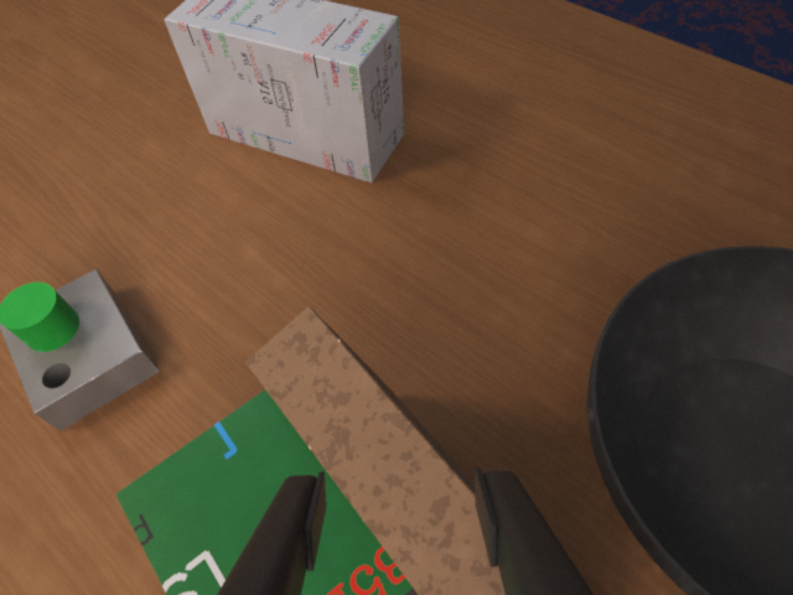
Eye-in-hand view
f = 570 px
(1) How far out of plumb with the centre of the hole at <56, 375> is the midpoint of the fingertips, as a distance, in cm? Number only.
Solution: 19.8
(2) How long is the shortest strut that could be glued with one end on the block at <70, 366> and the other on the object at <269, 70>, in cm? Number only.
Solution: 13.8
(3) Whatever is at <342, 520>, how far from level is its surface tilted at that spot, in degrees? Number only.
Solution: 0
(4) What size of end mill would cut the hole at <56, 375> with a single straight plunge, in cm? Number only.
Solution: 1.4
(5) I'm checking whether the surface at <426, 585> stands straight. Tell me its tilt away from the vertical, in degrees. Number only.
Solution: 75
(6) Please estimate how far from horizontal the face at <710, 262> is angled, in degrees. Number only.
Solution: 84
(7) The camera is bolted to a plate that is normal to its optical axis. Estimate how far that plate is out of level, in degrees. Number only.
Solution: 34
